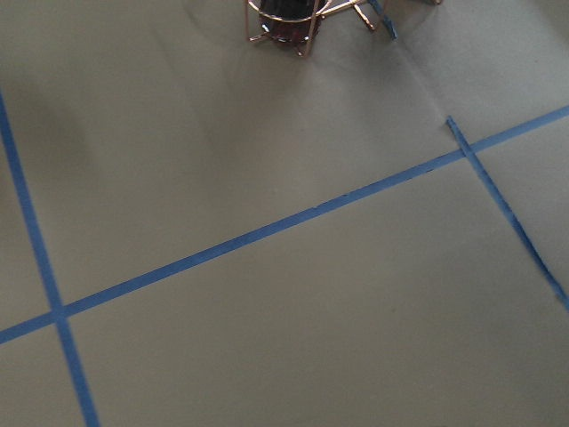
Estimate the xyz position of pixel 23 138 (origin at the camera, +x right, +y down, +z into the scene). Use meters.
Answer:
(-0.239, -0.071, 0.377)

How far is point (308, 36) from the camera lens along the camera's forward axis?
43.1 cm

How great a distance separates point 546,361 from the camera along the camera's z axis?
342 millimetres

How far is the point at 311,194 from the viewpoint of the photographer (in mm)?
380

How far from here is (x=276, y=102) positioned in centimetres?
40.8

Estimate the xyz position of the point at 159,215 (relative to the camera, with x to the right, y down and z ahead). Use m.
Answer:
(-0.110, 0.000, 0.363)

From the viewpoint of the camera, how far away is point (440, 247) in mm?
371

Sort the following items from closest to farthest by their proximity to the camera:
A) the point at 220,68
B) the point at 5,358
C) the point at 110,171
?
the point at 5,358, the point at 110,171, the point at 220,68

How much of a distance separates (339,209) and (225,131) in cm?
13.1

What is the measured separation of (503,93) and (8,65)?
1.632 ft

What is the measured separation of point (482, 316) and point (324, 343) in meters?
0.138

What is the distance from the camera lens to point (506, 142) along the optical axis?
410 mm

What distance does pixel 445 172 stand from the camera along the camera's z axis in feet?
1.298

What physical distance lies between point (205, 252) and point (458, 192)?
0.786 ft

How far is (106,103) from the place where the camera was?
39.4 cm

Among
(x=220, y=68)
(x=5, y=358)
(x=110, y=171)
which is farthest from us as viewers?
(x=220, y=68)

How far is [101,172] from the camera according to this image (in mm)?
372

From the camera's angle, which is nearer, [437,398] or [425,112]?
[437,398]

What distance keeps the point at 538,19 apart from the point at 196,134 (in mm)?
406

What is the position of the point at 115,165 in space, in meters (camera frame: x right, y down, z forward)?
(-0.154, -0.045, 0.375)

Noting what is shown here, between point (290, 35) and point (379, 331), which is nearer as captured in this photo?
point (379, 331)

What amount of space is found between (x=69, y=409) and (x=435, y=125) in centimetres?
40.4

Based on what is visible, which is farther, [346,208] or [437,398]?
[346,208]
